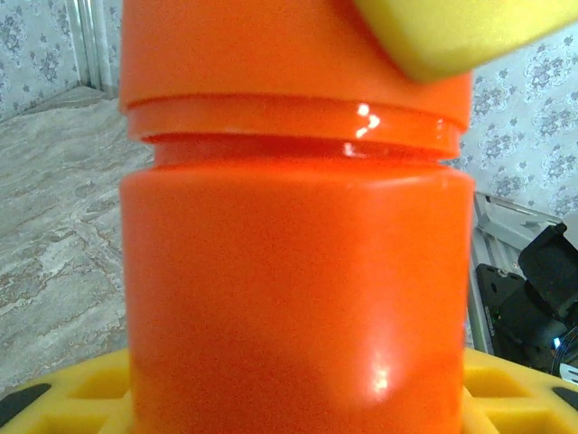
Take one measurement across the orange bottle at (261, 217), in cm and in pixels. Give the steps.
Actual size ≈ 5.3 cm
Opposite edges: (122, 217), (470, 217)
Size in the image = 470 - 122 = 348 px
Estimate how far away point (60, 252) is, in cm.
37.8
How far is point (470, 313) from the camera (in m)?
0.448
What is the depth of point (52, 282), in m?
0.351
